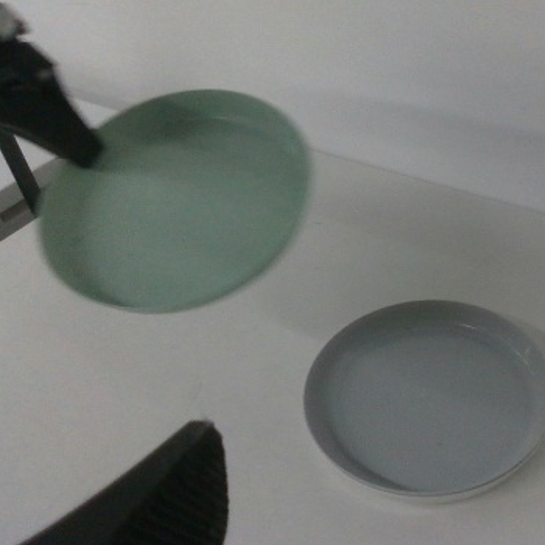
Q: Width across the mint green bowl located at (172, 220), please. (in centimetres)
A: around 18.1cm
